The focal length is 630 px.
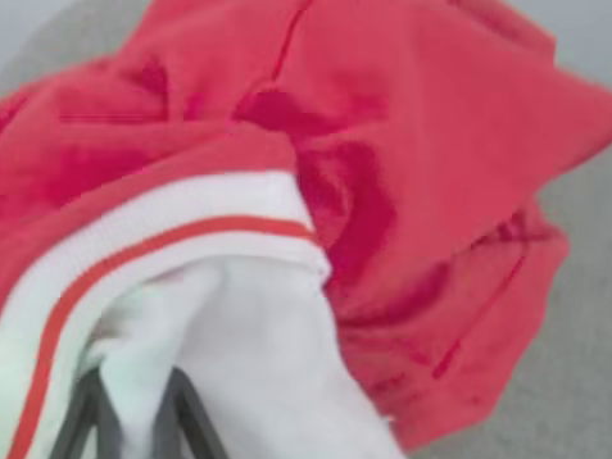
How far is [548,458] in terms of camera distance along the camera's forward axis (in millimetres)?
186

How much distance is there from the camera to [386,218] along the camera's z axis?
14.2cm

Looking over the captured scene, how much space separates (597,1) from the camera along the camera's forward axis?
38.6 cm

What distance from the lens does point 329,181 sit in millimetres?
140

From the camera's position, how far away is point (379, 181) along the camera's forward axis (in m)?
0.14
